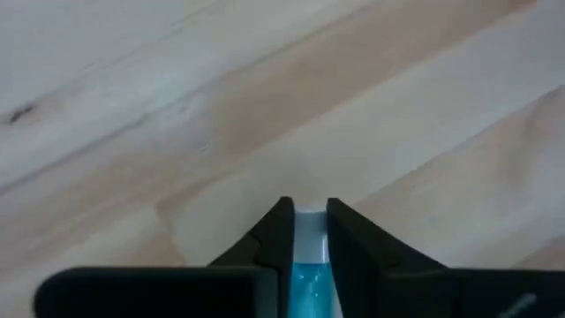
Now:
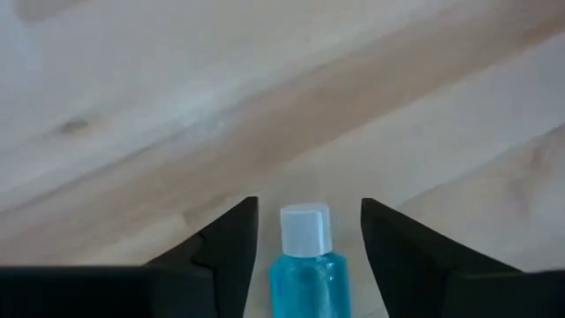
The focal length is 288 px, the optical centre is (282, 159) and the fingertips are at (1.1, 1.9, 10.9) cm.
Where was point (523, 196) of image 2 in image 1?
[518, 168]
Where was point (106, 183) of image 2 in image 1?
[65, 177]
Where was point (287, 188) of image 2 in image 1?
[267, 174]
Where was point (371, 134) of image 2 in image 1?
[355, 112]
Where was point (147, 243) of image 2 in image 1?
[119, 241]
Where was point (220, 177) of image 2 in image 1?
[194, 165]
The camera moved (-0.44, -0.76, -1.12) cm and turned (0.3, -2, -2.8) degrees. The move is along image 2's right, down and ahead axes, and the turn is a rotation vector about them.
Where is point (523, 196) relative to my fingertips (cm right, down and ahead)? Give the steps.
Match in image 1: (518, 168)
Lens distortion: small
Corrected for the turn = (518, 168) rotated by (-0.3, 2, 2.8) degrees = (535, 182)
Shift in y = 182 - 196 = -14 px
Pixels from centre = 182 - 159 = 23 px
Depth = (focal length * move down - pixels from centre * move ahead) / shift = (288 * (-0.76) - 23 * (-1.12)) / (-14) = (-218.88 - (-25.76)) / (-14) = -193.12 / (-14) = 13.8 cm
Right of the camera ≈ 11.7 cm
Down from the camera ≈ 1.8 cm
Offset = (right, down, depth) - fingertips = (11.7, 1.8, 13.8) - (1.1, 1.9, 10.9) = (10.6, -0.1, 2.9) cm
Would closing now pinch that exact spot? no
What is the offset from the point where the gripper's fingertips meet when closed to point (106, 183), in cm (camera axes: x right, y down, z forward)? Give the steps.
Match in image 1: (65, 177)
Lens distortion: small
Corrected for the turn = (65, 177) rotated by (-0.3, 2, 2.8) degrees = (80, 168)
Shift in x = 80 - 106 = -26 px
Pixels from centre = 80 - 282 = -202 px
Depth = (focal length * move right - pixels from centre * move ahead) / shift = (288 * (-0.44) - (-202) * (-1.12)) / (-26) = (-126.72 - 226.24) / (-26) = -352.96 / (-26) = 13.6 cm
Right of the camera = (x - centre x) * depth / focal length = (106 - 282) * 13.6 / 288 = -8.3 cm
Down from the camera = (y - centre y) * depth / focal length = (183 - 159) * 13.6 / 288 = 1.1 cm
Offset = (right, down, depth) - fingertips = (-8.3, 1.1, 13.6) - (1.1, 1.9, 10.9) = (-9.4, -0.8, 2.7) cm
Would closing now pinch that exact spot? no
